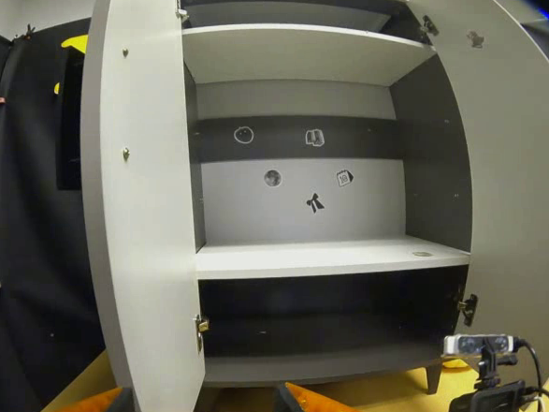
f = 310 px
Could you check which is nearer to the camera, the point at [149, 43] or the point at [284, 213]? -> point at [149, 43]
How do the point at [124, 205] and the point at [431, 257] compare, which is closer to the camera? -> point at [124, 205]
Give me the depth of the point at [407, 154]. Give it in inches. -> 26.9
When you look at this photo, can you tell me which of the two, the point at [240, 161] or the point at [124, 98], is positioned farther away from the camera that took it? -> point at [240, 161]
